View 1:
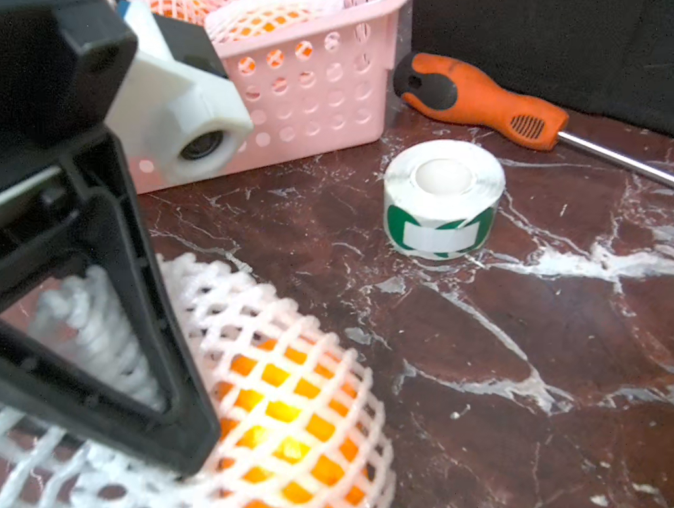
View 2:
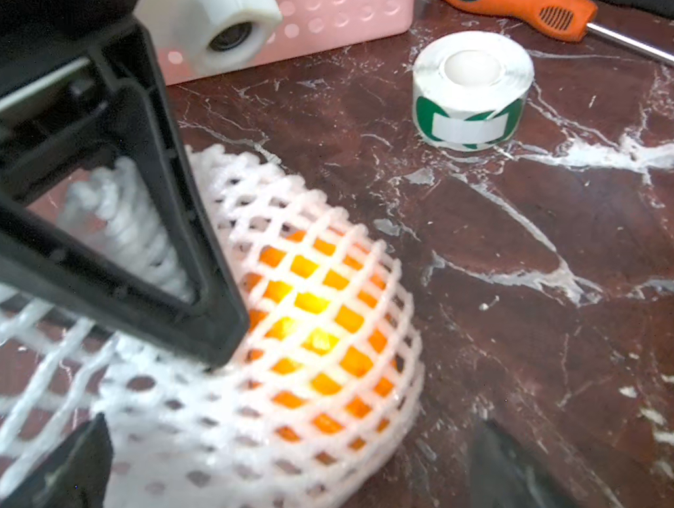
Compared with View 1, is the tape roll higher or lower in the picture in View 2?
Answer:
higher
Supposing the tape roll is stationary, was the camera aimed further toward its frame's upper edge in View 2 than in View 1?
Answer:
no
